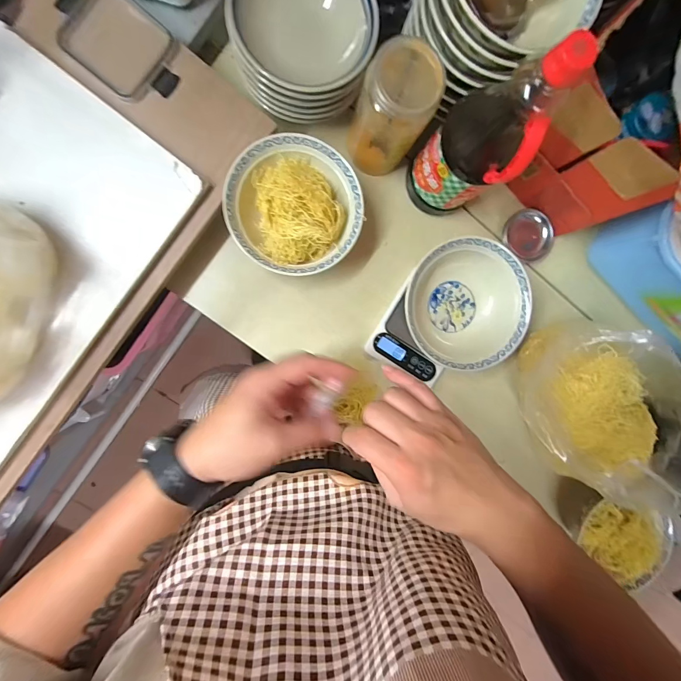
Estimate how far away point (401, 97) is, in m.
0.43
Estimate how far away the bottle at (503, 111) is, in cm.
43.1
